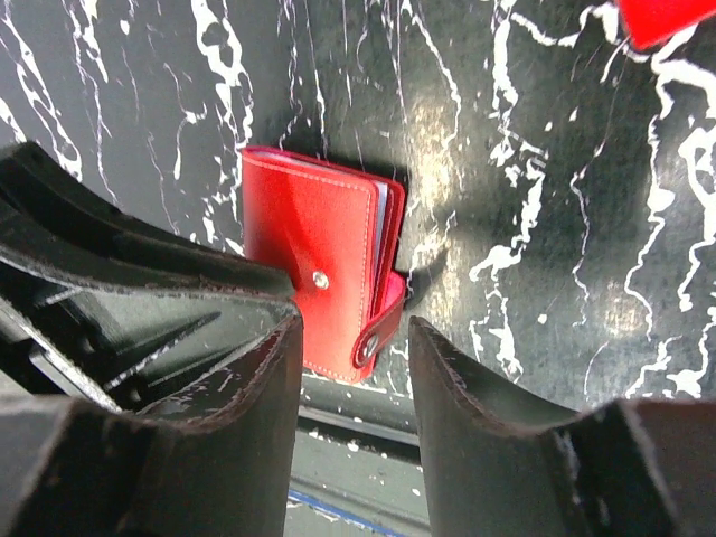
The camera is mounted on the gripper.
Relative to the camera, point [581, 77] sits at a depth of 141 mm.
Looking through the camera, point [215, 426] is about 60 mm away.
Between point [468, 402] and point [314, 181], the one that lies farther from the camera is point [314, 181].
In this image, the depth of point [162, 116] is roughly 235 mm.
